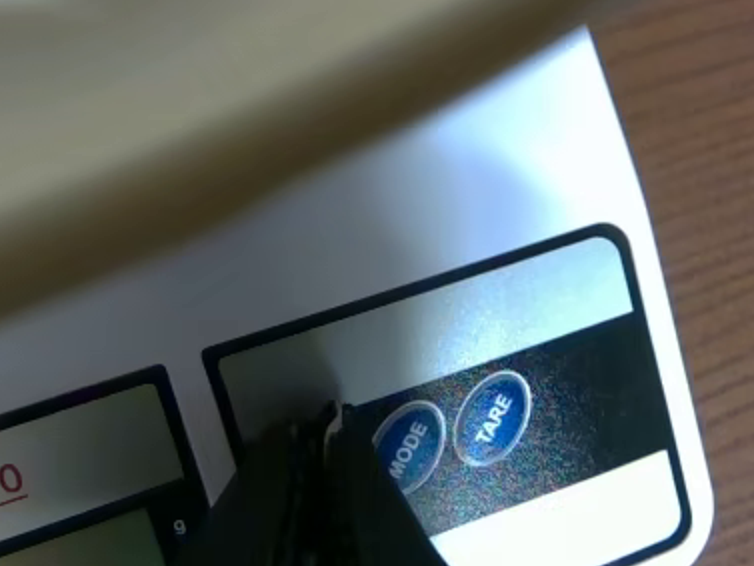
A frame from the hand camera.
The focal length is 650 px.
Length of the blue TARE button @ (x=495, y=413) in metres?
0.016

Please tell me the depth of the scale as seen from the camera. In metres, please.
0.098

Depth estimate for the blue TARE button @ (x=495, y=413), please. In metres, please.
0.100

